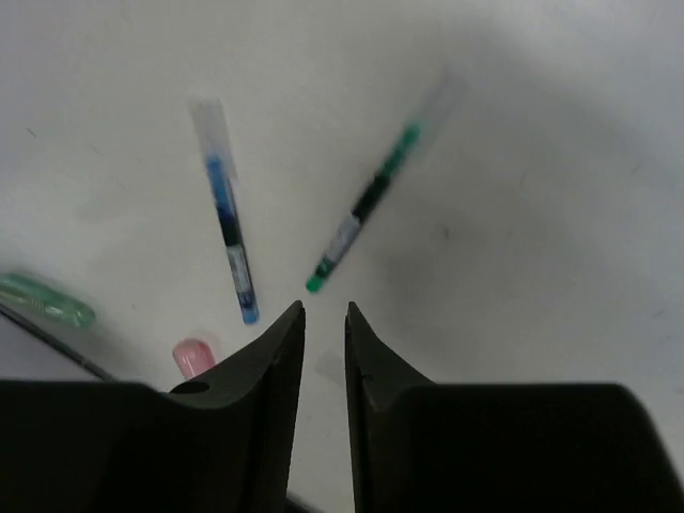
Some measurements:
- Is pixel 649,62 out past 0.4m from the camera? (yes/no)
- No
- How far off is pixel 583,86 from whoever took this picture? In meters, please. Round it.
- 0.17m, roughly.
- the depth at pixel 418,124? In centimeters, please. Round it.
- Roughly 19cm.
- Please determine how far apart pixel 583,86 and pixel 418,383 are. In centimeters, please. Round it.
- Somewhere around 15cm.
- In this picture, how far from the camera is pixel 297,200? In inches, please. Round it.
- Maybe 9in.
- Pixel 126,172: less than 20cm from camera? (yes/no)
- No
